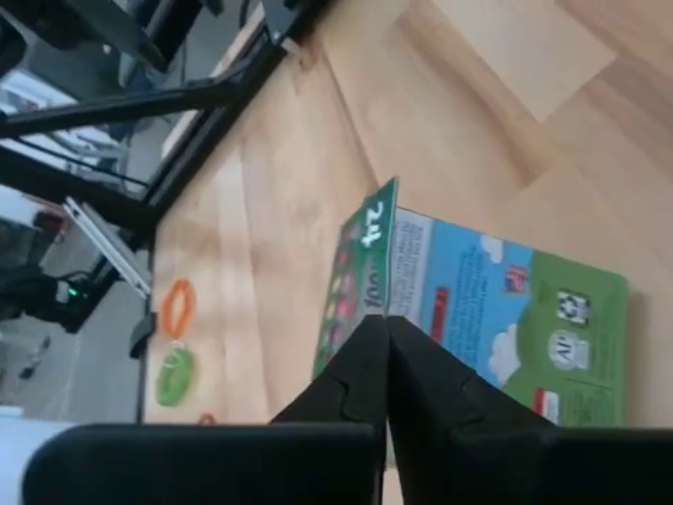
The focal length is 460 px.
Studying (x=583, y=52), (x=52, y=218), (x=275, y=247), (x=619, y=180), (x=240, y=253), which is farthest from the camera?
(x=52, y=218)

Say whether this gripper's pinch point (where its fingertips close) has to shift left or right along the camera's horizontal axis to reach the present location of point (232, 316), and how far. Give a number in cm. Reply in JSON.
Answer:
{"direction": "left", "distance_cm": 9.9}

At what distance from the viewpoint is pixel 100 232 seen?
553mm

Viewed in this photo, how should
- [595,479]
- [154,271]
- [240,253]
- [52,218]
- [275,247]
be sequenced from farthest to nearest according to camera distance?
[52,218] > [154,271] > [240,253] > [275,247] > [595,479]

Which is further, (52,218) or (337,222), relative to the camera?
(52,218)

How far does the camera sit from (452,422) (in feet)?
0.20

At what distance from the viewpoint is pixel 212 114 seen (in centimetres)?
53.4

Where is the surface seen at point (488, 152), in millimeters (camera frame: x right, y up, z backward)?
(79, 52, -232)

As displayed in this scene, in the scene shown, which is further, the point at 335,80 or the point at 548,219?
the point at 335,80

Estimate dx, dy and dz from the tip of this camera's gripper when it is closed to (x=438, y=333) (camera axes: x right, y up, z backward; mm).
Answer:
(17, -5, -27)

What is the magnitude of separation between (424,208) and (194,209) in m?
0.35

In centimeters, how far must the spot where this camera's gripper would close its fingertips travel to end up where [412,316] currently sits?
2.8

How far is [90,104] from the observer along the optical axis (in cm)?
49.1

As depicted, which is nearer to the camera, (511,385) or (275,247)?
(511,385)

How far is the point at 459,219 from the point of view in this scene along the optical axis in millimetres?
233

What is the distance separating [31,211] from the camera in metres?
4.47

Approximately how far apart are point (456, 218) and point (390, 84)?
13.3cm

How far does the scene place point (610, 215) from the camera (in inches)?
6.92

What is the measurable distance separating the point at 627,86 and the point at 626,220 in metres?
0.06

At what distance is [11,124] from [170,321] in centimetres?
26.9

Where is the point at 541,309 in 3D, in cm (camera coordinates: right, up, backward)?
(6.8, -1.9, -14.8)

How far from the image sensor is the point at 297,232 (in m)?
0.34

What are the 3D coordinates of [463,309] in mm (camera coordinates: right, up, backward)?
(39, -18, -140)

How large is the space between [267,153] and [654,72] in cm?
32.0

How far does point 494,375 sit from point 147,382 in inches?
16.28

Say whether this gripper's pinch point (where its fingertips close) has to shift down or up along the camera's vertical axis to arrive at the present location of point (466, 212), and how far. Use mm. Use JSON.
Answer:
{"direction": "up", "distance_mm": 40}

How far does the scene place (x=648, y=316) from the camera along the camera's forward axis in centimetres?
15.4
